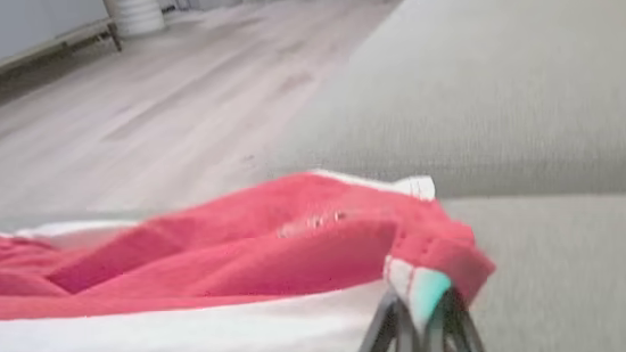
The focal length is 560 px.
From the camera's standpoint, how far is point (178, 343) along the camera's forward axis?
0.117 meters

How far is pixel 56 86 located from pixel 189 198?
1.563m

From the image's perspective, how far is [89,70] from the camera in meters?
2.798

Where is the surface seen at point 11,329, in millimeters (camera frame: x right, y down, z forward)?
(-67, 35, 134)

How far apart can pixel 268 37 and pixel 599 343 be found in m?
2.765

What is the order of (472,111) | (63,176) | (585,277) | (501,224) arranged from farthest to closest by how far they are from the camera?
(63,176)
(472,111)
(501,224)
(585,277)

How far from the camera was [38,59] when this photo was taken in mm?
3136

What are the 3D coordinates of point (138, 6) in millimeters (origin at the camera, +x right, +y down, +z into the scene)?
(-891, -872, 3284)

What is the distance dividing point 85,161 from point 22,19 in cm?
111.4

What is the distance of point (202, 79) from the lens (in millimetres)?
2323

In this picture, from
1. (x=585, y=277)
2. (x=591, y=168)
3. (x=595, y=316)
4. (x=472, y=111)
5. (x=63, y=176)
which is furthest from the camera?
(x=63, y=176)

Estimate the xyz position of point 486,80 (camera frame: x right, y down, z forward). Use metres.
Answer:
(0.182, -0.101, 0.586)

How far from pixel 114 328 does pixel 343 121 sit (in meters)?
0.478

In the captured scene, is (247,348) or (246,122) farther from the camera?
(246,122)

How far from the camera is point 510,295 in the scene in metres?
0.245

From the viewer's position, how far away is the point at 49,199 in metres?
1.501

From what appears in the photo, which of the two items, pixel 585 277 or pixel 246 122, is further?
pixel 246 122

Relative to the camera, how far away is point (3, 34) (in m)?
2.452

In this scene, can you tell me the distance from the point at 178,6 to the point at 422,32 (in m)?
3.510

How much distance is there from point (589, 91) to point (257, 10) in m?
3.240

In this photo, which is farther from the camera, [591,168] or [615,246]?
[591,168]

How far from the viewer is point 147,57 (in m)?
2.842

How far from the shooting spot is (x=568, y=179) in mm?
455
